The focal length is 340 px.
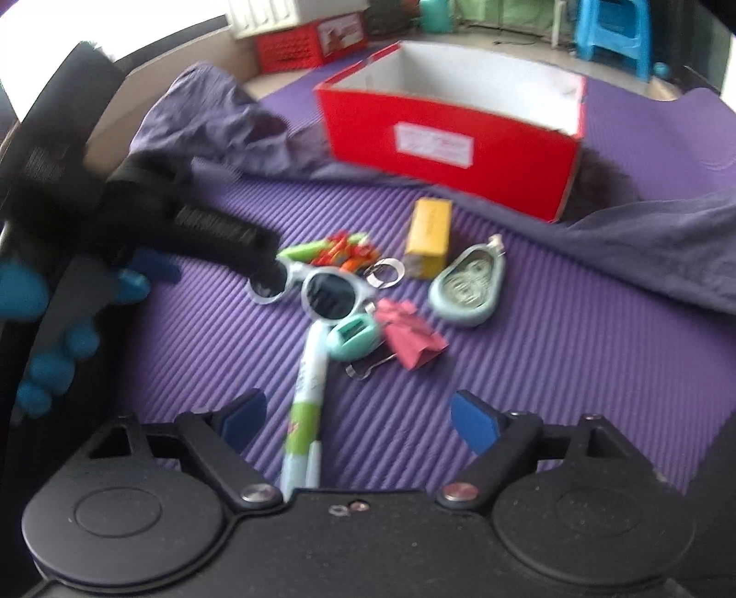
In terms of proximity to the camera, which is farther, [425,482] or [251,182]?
[251,182]

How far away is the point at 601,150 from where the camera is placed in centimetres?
39.7

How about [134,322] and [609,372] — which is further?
[134,322]

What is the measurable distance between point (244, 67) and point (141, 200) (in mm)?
1089

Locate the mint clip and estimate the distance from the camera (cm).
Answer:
(354, 338), 23.6 cm

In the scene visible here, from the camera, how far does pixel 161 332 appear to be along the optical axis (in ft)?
0.95

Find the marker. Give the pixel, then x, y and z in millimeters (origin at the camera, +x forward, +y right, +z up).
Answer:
(308, 391), at (223, -35, -52)

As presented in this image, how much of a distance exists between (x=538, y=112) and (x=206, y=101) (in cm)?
48.4

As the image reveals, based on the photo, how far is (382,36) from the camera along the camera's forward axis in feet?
3.49

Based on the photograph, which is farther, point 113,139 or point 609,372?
point 113,139

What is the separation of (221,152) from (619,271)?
0.48 metres

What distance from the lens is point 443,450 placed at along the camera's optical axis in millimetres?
203

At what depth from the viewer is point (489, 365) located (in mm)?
233

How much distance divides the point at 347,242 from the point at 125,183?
0.20 metres

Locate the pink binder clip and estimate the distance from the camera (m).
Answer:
[410, 341], 0.230 m

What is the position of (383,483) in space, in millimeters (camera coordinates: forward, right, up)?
(196, 14, -106)

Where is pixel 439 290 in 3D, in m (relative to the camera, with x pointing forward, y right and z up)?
(0.258, 0.059, 0.018)

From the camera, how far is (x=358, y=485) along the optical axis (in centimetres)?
19.7

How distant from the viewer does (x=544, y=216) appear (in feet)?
0.99

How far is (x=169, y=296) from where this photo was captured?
31.6 centimetres
